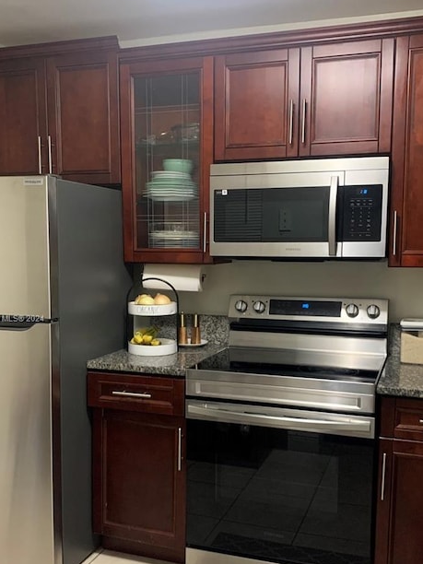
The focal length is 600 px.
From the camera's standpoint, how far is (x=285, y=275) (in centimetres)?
296

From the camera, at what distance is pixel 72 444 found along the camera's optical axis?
254 centimetres

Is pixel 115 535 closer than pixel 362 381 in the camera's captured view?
No

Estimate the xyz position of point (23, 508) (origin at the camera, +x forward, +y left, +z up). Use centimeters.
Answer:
(247, 79, -95)

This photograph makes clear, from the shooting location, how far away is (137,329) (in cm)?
308

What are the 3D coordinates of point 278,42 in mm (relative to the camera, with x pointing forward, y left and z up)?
(2596, -284, 1003)

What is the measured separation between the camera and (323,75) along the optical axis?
256 cm

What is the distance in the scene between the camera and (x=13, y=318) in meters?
2.43

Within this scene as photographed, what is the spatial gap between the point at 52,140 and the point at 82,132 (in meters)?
0.16

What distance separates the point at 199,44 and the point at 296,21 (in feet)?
1.73

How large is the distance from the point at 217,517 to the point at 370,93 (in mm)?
1866

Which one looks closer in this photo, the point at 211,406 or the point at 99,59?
the point at 211,406

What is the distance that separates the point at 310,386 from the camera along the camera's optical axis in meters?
2.28

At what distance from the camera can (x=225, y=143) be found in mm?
2717

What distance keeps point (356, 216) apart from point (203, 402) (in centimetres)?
100

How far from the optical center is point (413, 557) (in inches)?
87.2

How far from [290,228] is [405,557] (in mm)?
1389

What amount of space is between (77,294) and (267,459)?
105 cm

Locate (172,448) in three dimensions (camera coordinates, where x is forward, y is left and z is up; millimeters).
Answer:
(2545, 166, -714)

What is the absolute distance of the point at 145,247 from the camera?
2915 millimetres

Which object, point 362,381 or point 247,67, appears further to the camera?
point 247,67
